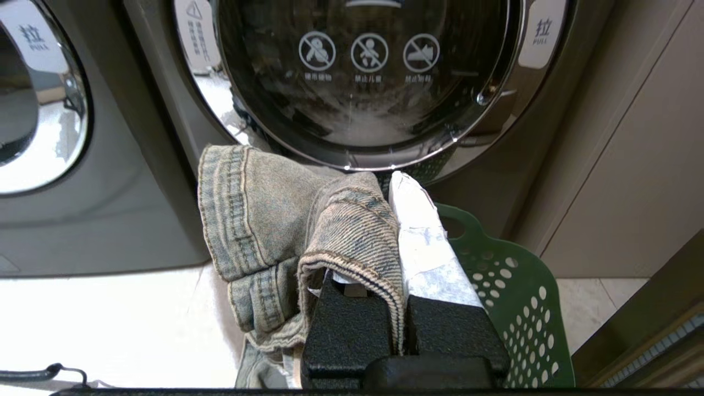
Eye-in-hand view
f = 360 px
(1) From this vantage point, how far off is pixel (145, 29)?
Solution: 0.490 m
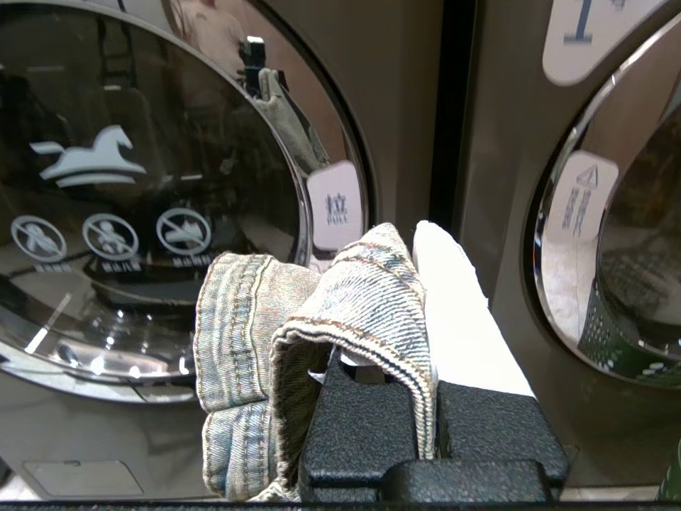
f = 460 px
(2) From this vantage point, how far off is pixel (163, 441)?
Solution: 0.689 m
